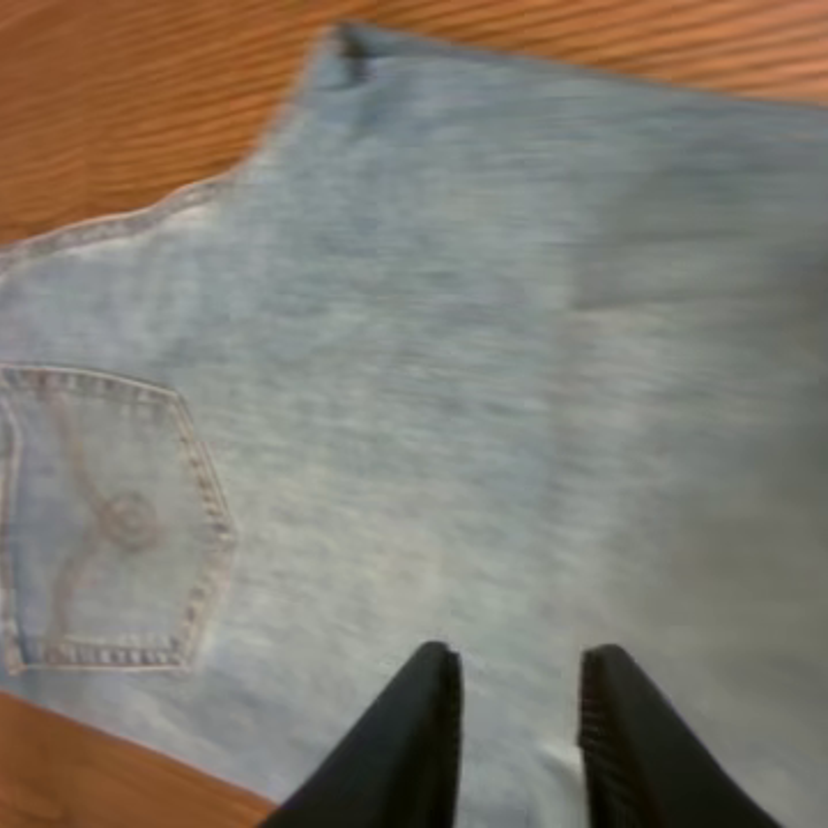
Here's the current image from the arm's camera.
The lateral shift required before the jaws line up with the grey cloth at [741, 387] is 5.7 centimeters right.
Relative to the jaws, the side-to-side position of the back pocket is 18.4 centimeters left.
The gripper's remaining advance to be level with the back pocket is 20.9 centimeters.
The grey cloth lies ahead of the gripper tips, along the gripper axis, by 10.6 centimeters.
